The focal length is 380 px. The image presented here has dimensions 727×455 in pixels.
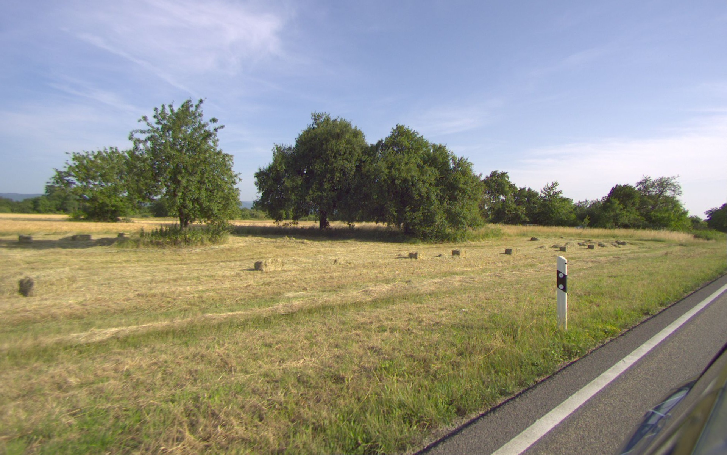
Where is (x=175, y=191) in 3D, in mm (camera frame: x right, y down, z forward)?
(-8271, -1360, 16986)

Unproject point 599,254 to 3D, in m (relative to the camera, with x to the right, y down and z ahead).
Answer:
(15.29, 1.94, 23.87)

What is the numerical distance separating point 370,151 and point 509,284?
80.4 ft

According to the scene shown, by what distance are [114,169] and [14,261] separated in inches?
198

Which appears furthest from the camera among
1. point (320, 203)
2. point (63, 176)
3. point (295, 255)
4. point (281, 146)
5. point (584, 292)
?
point (63, 176)

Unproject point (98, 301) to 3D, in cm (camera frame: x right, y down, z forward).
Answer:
(-541, 157, 782)

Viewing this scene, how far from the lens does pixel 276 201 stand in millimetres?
36337

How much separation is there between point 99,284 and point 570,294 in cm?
1121

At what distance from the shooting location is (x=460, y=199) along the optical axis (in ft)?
106

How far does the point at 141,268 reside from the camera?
1234 centimetres

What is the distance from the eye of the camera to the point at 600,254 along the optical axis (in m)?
24.3

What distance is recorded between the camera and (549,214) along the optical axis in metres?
70.4

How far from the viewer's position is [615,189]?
65.1 metres

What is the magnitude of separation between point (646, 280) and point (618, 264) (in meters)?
8.69

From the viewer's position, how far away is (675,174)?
68439 millimetres

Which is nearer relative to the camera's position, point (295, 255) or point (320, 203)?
point (295, 255)

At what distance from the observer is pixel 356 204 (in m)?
33.0

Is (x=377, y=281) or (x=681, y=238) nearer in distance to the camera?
(x=377, y=281)

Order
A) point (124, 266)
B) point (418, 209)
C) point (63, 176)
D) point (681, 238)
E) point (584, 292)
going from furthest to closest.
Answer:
point (63, 176), point (681, 238), point (418, 209), point (124, 266), point (584, 292)

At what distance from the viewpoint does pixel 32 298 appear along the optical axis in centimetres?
780

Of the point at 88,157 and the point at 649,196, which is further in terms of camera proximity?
the point at 649,196

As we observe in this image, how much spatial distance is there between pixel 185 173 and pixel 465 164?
2247 centimetres

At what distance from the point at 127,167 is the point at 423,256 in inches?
579
